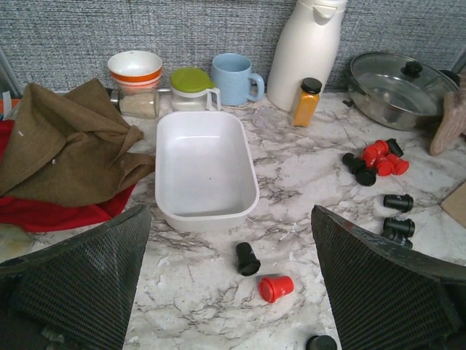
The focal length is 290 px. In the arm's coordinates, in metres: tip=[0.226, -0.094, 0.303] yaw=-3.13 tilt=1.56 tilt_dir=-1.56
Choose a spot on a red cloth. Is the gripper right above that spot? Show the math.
Red cloth: at (38, 216)
Going straight down, the gripper lands at: (203, 329)
Error right in the picture ≈ -0.261 m
Error up in the picture ≈ 0.140 m
Picture right, in the arm's axes = (cos(yaw), sin(yaw)) = (cos(-3.13), sin(-3.13)) = (-1.000, -0.012)
Picture up, in the arm's axes = (-sin(yaw), cos(yaw)) = (0.012, -1.000)
Move = error right * picture right + error up * picture up = -0.261 * (-1.000, -0.012) + 0.140 * (0.012, -1.000) = (0.263, -0.137) m
Goal = tip + move = (0.226, -0.094) + (0.263, -0.137) = (0.489, -0.231) m
Distance to move = sqrt(0.263^2 + (-0.137)^2) = 0.297 m
Lined up (within 0.02 m)? 0.297 >= 0.02, so no
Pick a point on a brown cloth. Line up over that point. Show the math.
Brown cloth: at (67, 158)
Going straight down, the gripper lands at: (203, 329)
Error right in the picture ≈ -0.235 m
Error up in the picture ≈ 0.226 m
Picture right, in the arm's axes = (cos(yaw), sin(yaw)) = (cos(-3.13), sin(-3.13)) = (-1.000, -0.012)
Picture up, in the arm's axes = (-sin(yaw), cos(yaw)) = (0.012, -1.000)
Move = error right * picture right + error up * picture up = -0.235 * (-1.000, -0.012) + 0.226 * (0.012, -1.000) = (0.238, -0.223) m
Goal = tip + move = (0.226, -0.094) + (0.238, -0.223) = (0.464, -0.317) m
Distance to move = sqrt(0.238^2 + (-0.223)^2) = 0.326 m
Lined up before moving (within 0.02 m)? 0.326 >= 0.02, so no
